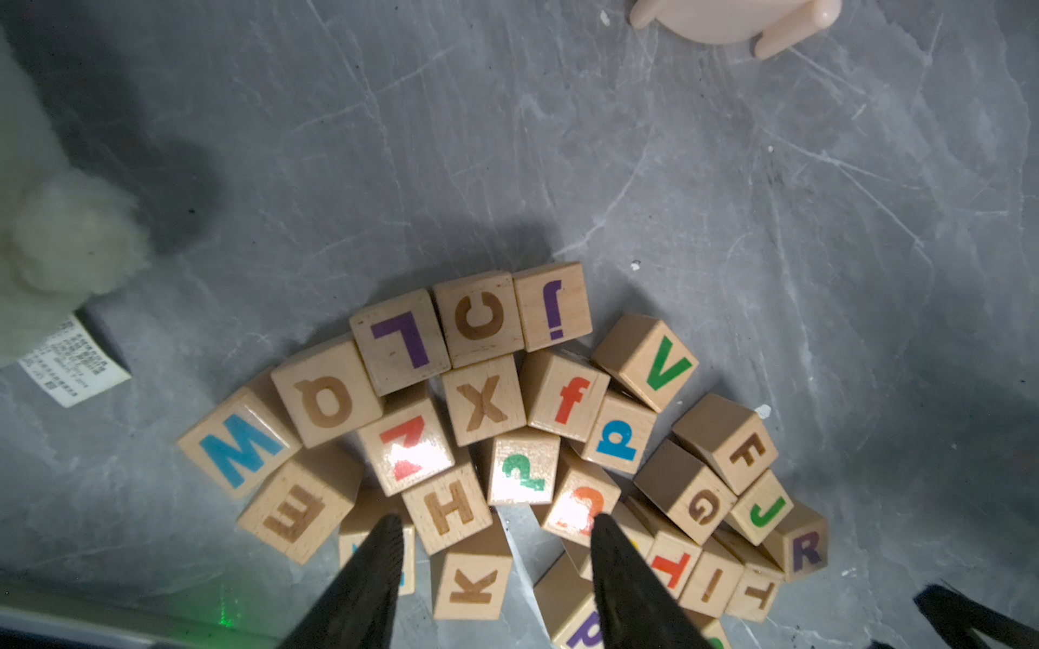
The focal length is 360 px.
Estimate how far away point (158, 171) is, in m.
0.133
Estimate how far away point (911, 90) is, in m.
0.203
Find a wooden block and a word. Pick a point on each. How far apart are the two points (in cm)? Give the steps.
Wooden block: at (398, 336), depth ≈ 13.2 cm
Word: at (247, 436), depth ≈ 12.6 cm
Gap in the image plane ≈ 6.0 cm
Depth gap = 13.2 - 12.6 = 0.6 cm
Total distance = √(gap in the image plane² + depth gap²) = √(6.0² + 0.6²) = 6.0 cm
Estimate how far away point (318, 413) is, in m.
0.129
